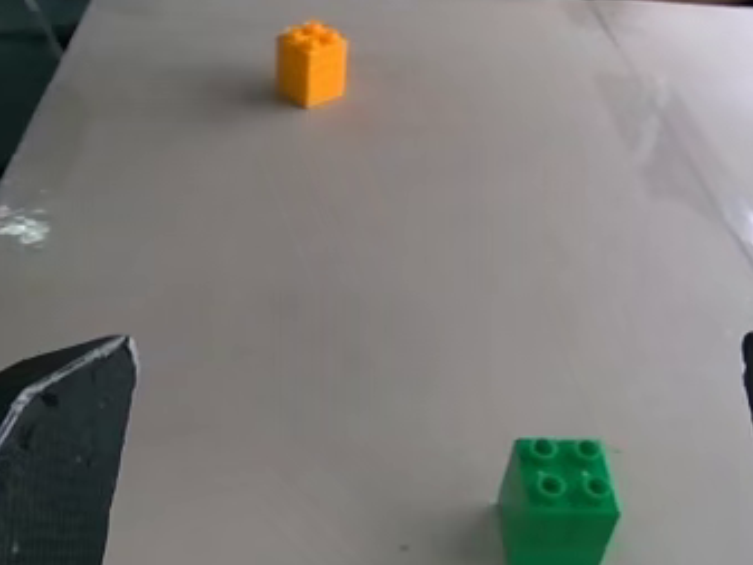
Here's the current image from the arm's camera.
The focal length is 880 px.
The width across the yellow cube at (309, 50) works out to 0.042 m.
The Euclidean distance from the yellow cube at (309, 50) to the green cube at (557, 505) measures 0.337 m.
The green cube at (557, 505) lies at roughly 0.281 m from the camera.
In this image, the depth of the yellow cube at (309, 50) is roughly 0.530 m.
